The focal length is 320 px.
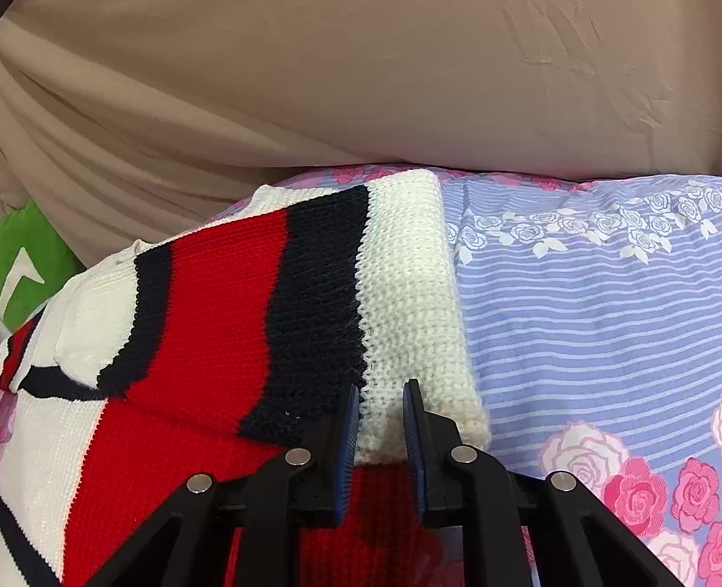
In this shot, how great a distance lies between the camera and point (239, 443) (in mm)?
123

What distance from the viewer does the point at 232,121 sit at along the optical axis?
0.26 meters

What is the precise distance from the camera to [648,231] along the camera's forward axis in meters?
0.15

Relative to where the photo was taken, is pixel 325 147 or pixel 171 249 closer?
pixel 171 249

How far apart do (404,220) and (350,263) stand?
36 mm

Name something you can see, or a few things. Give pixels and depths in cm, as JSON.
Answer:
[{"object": "striped sweater", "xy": [214, 319], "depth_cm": 17.8}, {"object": "beige curtain", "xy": [382, 66], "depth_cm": 20.0}, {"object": "floral bed sheet", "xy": [618, 319], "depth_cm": 12.7}]

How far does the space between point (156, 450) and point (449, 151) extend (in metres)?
0.30

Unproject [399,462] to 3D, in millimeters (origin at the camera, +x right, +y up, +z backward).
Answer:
(14, -63, -110)

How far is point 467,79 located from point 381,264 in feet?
0.55

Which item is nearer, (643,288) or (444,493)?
(444,493)

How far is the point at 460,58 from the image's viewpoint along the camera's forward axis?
182mm

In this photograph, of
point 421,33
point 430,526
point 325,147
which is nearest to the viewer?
point 430,526

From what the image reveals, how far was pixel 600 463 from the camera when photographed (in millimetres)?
91

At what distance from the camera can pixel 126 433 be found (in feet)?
0.44

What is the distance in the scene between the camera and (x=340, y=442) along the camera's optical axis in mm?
84

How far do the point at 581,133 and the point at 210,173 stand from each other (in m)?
0.39

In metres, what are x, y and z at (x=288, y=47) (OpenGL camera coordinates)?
(-0.059, 0.191, -0.193)

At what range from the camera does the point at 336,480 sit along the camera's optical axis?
0.07m
